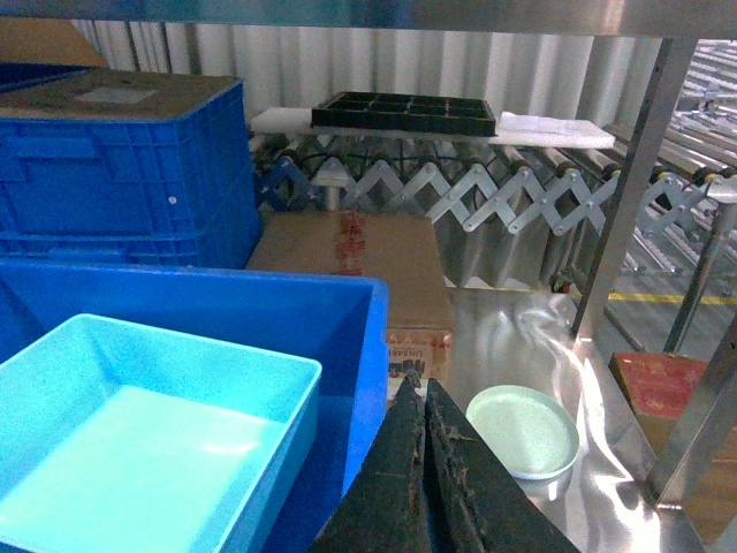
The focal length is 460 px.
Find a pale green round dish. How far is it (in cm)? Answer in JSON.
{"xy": [527, 431], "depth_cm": 79.6}
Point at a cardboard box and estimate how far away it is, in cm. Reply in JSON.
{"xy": [331, 244], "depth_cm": 96.9}
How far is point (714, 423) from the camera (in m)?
0.577
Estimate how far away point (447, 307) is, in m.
0.797
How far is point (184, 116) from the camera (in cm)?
60.4
